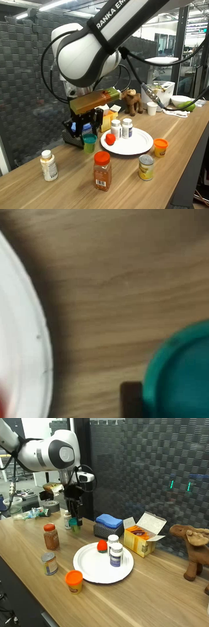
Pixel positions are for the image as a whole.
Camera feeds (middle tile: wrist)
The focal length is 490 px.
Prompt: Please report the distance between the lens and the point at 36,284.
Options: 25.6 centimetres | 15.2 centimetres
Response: 25.6 centimetres

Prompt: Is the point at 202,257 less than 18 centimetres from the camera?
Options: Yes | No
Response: No

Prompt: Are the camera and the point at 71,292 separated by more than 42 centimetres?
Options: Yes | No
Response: No

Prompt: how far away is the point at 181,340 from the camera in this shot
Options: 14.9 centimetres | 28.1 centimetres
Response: 14.9 centimetres

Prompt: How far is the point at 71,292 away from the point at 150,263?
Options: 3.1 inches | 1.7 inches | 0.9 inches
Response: 1.7 inches

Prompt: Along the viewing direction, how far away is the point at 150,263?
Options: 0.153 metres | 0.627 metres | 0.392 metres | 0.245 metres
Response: 0.245 metres

